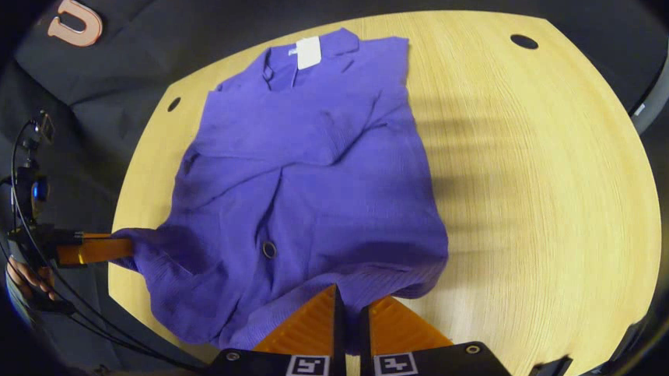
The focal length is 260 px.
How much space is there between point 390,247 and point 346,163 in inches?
4.50

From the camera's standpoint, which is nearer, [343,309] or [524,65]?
[343,309]

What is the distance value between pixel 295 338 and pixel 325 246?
0.161 metres

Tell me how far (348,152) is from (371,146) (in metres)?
0.026

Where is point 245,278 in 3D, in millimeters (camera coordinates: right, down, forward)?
(-97, 110, 242)

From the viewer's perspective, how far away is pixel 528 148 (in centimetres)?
21.9

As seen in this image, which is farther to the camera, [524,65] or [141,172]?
[141,172]

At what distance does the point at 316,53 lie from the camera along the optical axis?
0.396m

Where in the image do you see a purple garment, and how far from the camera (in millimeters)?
(302, 188), 278 millimeters

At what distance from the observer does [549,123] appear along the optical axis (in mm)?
217

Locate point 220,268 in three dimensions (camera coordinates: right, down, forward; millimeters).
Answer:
(-136, 109, 261)

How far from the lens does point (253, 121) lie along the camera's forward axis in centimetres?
35.0

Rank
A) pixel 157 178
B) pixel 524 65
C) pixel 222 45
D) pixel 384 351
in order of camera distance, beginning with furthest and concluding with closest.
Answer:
pixel 222 45 > pixel 157 178 > pixel 524 65 > pixel 384 351

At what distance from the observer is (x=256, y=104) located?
0.375 meters

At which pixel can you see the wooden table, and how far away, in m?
[543, 173], 0.203 m

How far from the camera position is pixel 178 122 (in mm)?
495

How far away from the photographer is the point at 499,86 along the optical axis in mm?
260

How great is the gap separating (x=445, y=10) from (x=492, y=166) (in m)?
0.429

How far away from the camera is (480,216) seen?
216 mm
